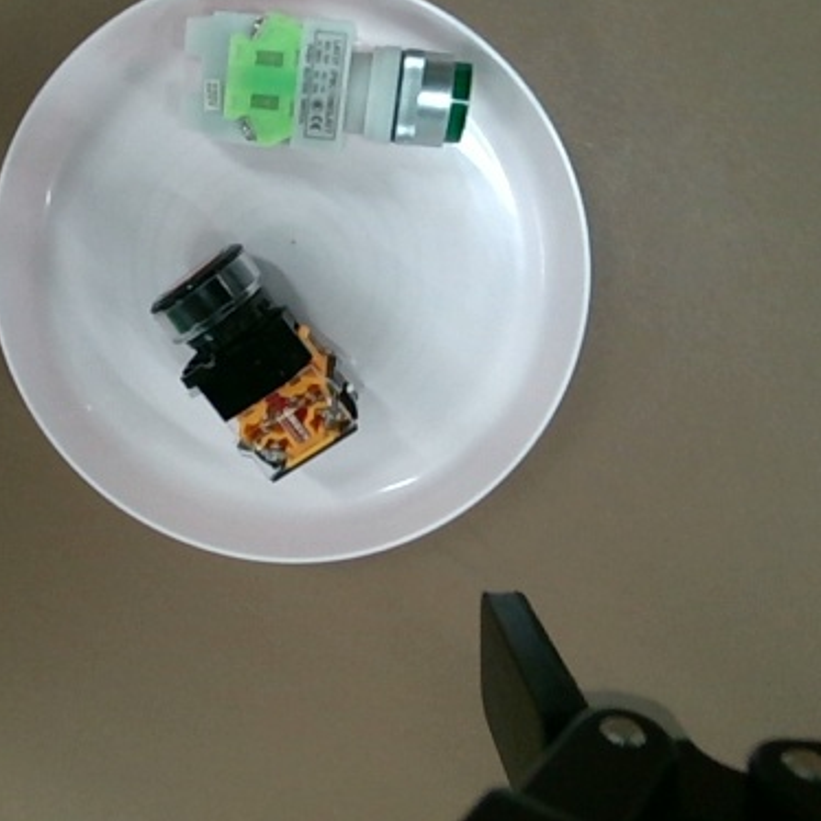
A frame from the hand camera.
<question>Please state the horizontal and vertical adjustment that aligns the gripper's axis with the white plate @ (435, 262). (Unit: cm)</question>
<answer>5.9 to the right, then 5.9 up</answer>
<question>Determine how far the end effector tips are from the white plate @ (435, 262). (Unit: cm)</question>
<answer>13.9</answer>
